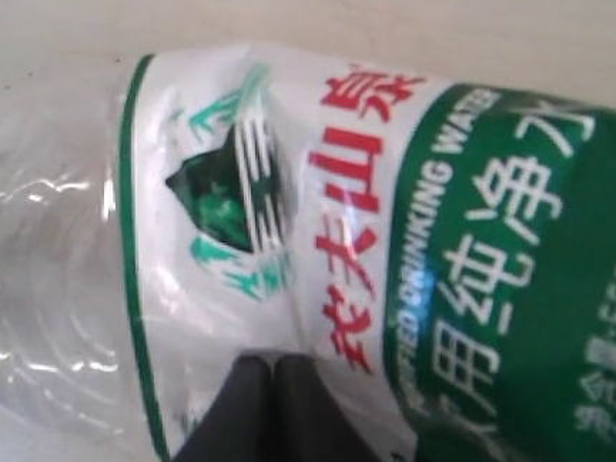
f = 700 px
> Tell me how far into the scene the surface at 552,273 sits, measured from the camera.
7.9 centimeters
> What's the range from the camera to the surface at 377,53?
12.9 centimeters
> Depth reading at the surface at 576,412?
7.6 centimeters
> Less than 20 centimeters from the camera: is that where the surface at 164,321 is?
yes
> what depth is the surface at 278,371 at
10.9 centimeters
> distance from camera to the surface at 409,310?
9.0 centimeters
